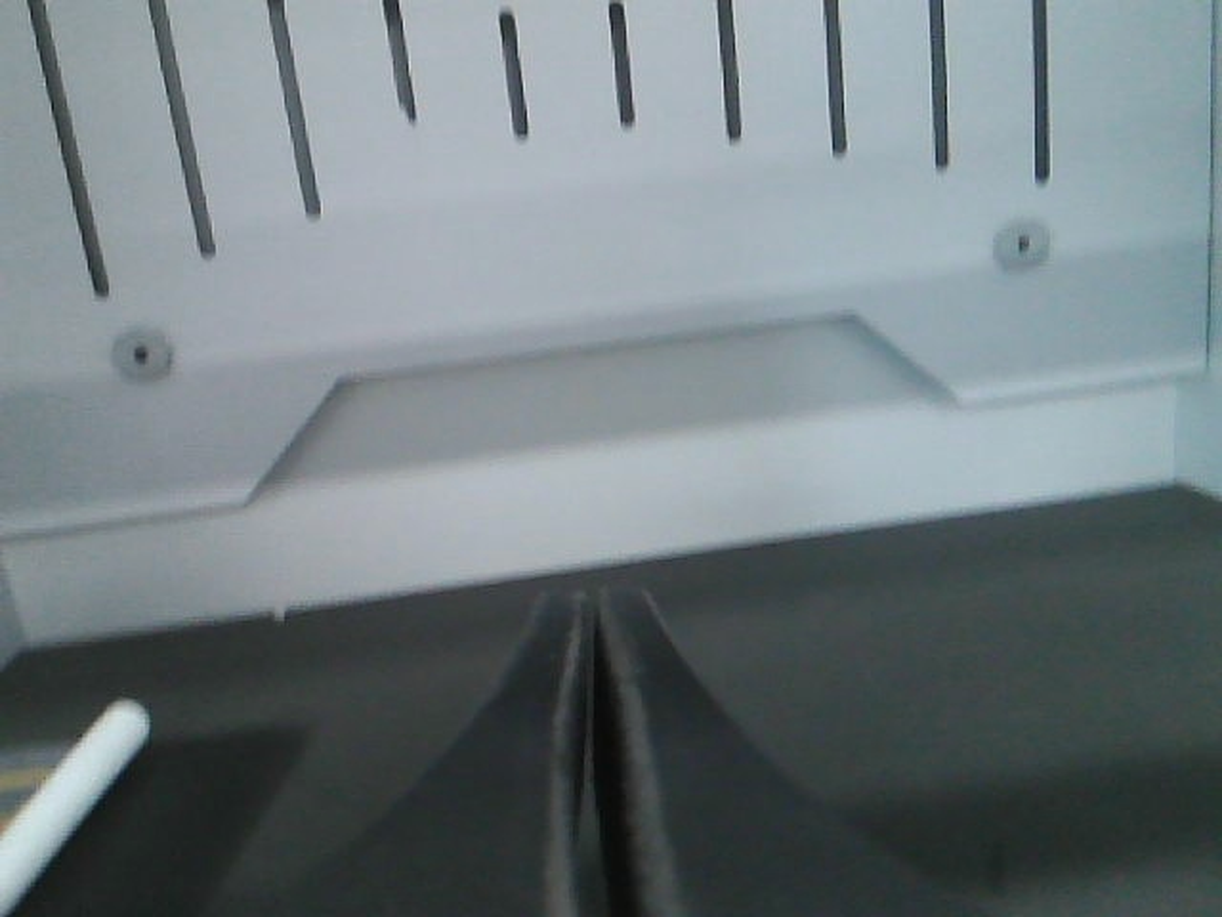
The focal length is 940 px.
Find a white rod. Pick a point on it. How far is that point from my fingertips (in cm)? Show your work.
Where the fingertips would meet: at (592, 651), depth ~ 12.0 cm
White rod: at (67, 805), depth ~ 63.4 cm
Ahead = object depth - fingertip depth = 63.4 - 12.0 = 51.4 cm
Right of the fingertips ~ -35.1 cm
Down from the fingertips ~ 23.0 cm
Distance = sqrt(ahead**2 + right**2 + down**2) = sqrt(51.4**2 + (-35.1)**2 + 23.0**2) = 66.4 cm
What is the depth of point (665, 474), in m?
0.976
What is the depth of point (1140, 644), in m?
0.706
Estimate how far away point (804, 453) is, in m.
0.985
